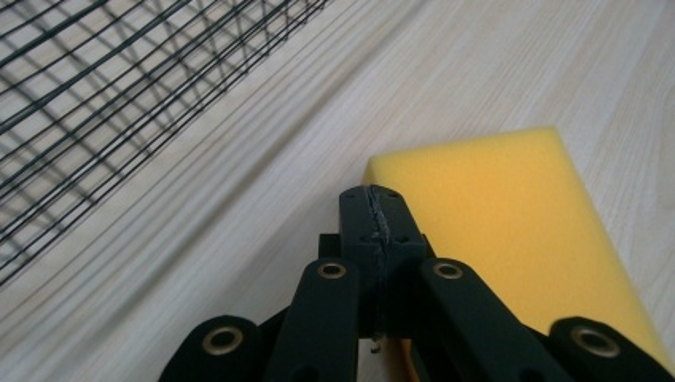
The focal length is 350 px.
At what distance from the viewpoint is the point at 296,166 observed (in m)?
0.141

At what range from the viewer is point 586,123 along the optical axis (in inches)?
6.46

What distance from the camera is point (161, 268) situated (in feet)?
0.399

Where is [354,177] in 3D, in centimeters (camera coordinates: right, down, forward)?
(0.7, -0.6, 14.2)

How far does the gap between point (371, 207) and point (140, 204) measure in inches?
3.55

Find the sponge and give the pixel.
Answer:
(494, 231)

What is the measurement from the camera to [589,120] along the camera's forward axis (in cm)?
16.5

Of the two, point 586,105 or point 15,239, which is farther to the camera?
point 586,105

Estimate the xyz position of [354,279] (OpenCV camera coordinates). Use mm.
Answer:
(3, 17, 68)

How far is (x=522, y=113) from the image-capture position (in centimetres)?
16.2

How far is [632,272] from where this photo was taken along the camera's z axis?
0.140 metres

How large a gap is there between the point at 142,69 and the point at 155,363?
11.8 cm

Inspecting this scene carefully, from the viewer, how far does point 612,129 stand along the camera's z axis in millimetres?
164

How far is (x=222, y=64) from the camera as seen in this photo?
0.154 meters

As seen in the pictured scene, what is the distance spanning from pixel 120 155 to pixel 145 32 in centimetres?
6.0

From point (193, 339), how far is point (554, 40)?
0.214m

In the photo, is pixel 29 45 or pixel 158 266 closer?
pixel 158 266

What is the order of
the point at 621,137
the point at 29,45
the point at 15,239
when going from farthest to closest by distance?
the point at 621,137
the point at 29,45
the point at 15,239
